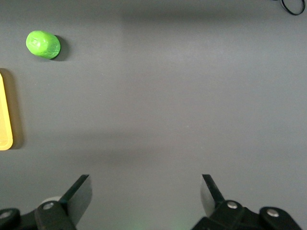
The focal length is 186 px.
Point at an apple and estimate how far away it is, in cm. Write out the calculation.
Position in the image: (43, 44)
Edges: (39, 56), (47, 32)
Apparent span = √((47 − 39)² + (56 − 32)²) = 25 px
True span ≈ 7.1 cm
Depth = focal length × true span ÷ apparent span = 186 × 7.1 ÷ 25 = 52.8 cm
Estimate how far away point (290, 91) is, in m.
0.568
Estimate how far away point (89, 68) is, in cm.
56.3
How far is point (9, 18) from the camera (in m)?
0.541
